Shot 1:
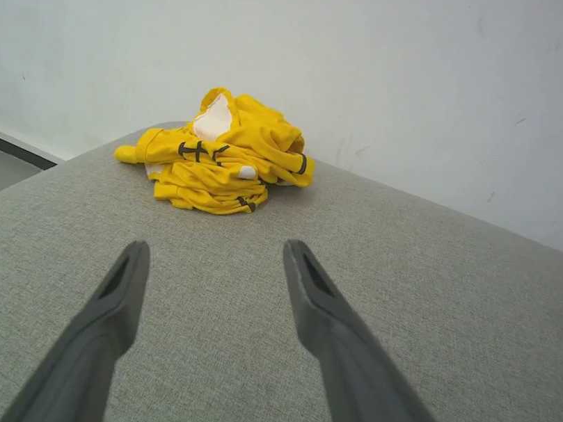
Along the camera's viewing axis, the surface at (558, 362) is 28 centimetres out.
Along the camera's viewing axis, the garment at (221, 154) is 32 centimetres out.
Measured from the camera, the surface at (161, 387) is 20 centimetres away.
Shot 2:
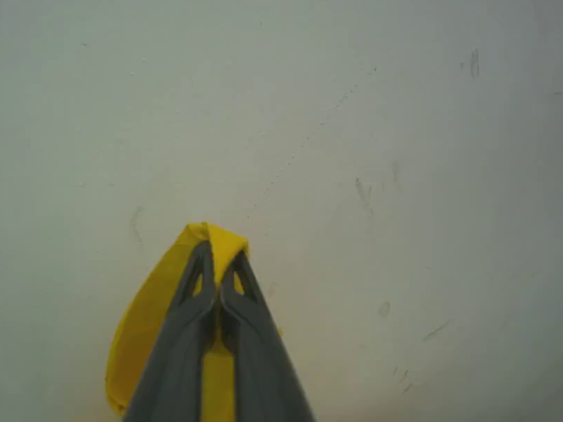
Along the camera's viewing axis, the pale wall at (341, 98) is 20 centimetres out.
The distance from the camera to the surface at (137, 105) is 17 centimetres.
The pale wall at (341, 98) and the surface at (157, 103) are 10 centimetres apart.
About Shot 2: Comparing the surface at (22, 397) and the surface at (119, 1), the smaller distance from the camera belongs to the surface at (119, 1).
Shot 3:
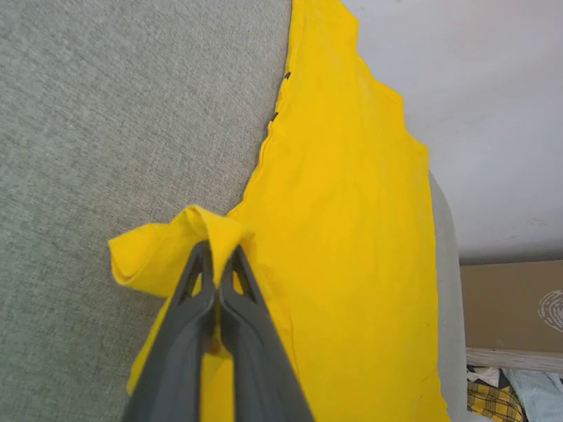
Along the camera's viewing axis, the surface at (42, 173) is 11 centimetres out.
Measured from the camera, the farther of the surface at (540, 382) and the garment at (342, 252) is the surface at (540, 382).
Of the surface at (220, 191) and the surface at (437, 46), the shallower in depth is the surface at (220, 191).
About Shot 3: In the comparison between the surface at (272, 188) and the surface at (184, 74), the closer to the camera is the surface at (184, 74).
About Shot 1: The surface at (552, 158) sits 59 centimetres from the camera.
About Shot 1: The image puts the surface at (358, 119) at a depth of 64 centimetres.
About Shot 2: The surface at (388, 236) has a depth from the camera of 25 centimetres.
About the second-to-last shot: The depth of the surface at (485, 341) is 31 centimetres.
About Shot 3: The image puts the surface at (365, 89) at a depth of 37 centimetres.
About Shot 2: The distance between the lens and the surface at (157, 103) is 18 centimetres.
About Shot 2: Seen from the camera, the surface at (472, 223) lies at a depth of 26 centimetres.
